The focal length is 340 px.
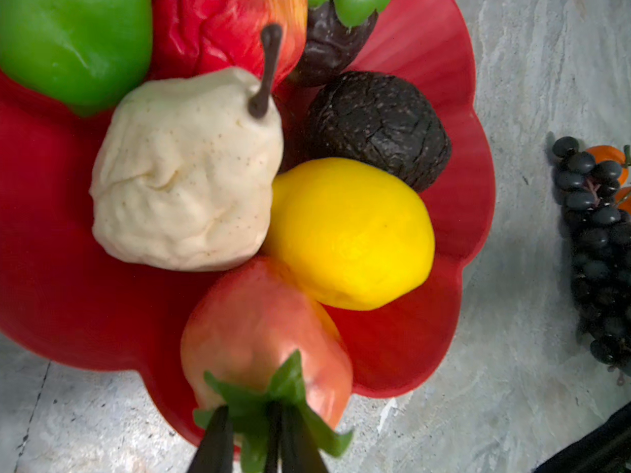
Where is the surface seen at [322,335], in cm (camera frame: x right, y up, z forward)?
(0.1, -2.9, 10.8)

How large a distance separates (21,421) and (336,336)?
0.419 ft

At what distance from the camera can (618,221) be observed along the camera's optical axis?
0.342 meters

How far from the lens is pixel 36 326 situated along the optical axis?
0.087 m

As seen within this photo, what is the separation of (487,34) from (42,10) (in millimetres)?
347

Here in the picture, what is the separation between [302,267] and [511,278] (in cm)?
23.6

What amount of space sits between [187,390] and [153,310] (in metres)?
0.030

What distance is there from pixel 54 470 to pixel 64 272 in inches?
3.29

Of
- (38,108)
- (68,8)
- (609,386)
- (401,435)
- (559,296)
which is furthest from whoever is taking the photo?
(609,386)

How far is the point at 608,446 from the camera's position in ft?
1.238

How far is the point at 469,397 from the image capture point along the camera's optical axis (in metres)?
0.274

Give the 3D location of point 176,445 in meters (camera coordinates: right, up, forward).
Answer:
(-0.066, -0.091, 0.153)

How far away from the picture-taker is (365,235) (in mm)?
142

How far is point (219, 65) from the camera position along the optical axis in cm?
11.7

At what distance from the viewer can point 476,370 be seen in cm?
27.9

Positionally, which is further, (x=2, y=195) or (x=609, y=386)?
(x=609, y=386)

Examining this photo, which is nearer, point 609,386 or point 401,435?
point 401,435

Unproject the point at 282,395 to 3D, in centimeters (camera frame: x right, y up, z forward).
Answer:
(-1.0, -3.9, 9.1)

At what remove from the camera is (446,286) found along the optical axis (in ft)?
0.631

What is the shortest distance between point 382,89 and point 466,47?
83 mm

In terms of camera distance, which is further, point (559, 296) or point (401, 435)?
point (559, 296)

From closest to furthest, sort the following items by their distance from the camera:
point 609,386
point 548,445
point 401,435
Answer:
point 401,435, point 548,445, point 609,386

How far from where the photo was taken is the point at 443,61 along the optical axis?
21.8 centimetres
